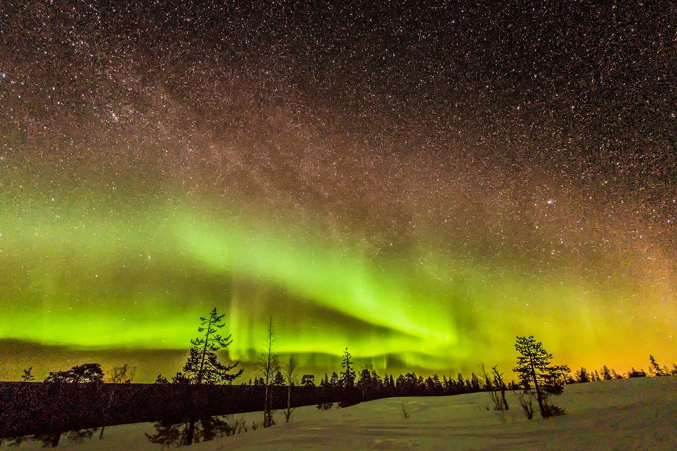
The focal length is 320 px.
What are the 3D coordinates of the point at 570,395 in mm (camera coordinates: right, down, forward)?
(13406, 10549, 19730)

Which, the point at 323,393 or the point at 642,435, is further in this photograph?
the point at 323,393

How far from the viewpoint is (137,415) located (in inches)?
1422

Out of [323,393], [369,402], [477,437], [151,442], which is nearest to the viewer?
[477,437]

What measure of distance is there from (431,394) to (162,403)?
62.7 meters

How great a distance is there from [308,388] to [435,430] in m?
61.6

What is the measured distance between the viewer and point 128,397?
35933 mm

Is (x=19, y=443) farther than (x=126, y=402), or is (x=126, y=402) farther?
(x=126, y=402)

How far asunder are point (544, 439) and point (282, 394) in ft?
203

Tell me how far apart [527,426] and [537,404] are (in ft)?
31.8

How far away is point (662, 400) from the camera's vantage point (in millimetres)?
11731

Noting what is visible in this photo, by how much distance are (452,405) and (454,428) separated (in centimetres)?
1178

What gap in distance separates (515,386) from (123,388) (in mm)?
42748

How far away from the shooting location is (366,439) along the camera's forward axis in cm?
1027

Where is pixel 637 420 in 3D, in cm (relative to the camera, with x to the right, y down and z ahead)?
(802, 556, 928)

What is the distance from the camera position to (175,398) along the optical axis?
1529 inches

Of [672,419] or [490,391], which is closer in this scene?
[672,419]

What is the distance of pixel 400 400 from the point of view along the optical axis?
32010 mm

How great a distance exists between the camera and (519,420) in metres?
13.4

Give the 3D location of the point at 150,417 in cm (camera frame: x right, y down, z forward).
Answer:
(-2488, 2588, 3705)

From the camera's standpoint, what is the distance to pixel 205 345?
1211 inches

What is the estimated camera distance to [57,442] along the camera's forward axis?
2104cm

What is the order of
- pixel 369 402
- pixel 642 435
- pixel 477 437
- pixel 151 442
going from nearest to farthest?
pixel 642 435 → pixel 477 437 → pixel 151 442 → pixel 369 402
